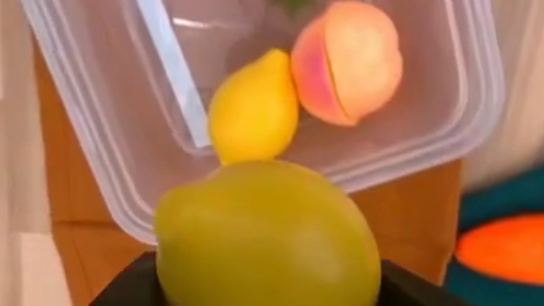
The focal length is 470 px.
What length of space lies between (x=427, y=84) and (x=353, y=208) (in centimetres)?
16.2

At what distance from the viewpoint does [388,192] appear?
0.262m

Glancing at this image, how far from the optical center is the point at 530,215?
0.253m

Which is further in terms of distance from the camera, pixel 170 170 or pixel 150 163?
pixel 170 170

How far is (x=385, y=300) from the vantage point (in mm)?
95

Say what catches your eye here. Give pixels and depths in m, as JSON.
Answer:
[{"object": "yellow lemon", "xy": [269, 267], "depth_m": 0.080}, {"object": "tupperware", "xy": [446, 118], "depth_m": 0.215}]

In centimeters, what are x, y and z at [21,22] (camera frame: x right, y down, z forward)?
(-13.6, -7.1, 24.9)

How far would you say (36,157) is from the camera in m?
0.259

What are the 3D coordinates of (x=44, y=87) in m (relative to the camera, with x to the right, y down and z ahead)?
(-0.126, -0.036, 0.252)

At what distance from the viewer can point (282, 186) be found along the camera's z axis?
0.088 metres

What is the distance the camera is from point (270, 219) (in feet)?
0.270

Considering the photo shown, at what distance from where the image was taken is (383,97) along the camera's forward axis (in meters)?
0.216

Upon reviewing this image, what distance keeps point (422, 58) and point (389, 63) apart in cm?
3.6

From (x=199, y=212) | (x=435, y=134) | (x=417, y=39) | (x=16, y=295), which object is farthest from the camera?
(x=16, y=295)

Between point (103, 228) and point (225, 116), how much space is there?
104 mm

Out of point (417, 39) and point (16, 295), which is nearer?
point (417, 39)

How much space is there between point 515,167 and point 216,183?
0.232 metres

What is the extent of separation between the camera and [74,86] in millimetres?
187
